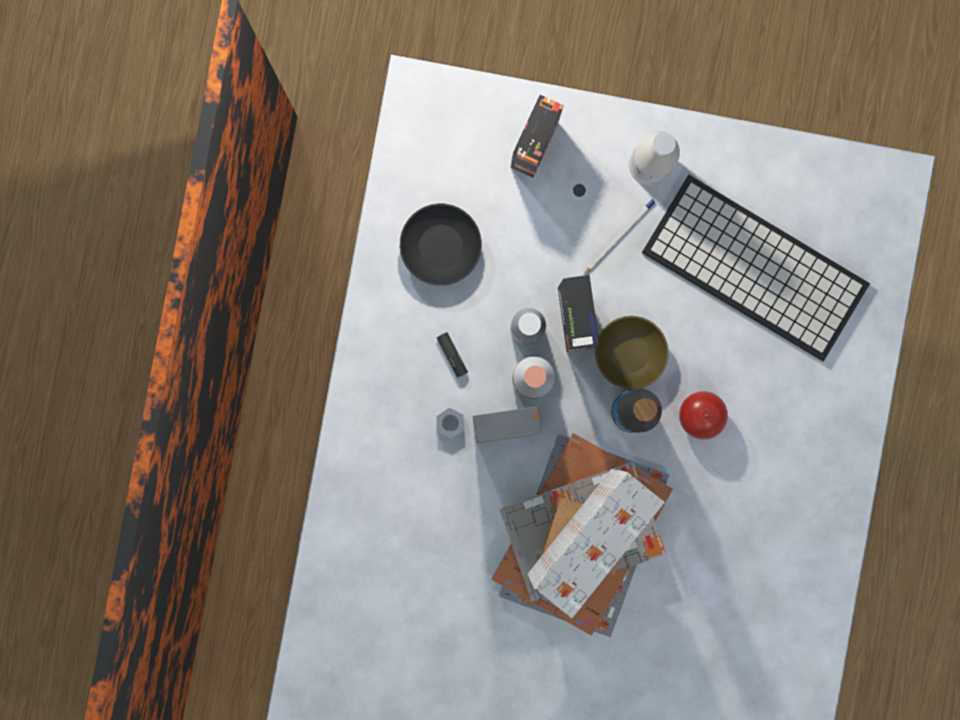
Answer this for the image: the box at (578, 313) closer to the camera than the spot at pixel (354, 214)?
yes
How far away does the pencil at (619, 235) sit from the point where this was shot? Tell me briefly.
Around 313 centimetres.
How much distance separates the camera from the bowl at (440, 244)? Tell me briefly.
Looks like 313 centimetres.
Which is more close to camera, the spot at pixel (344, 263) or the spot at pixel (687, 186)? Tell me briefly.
The spot at pixel (687, 186) is closest.
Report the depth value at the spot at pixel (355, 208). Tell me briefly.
Looks like 407 centimetres.
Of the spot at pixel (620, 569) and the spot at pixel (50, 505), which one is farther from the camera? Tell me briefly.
That would be the spot at pixel (50, 505).
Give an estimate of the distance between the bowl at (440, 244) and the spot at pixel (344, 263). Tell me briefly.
Around 95 centimetres.
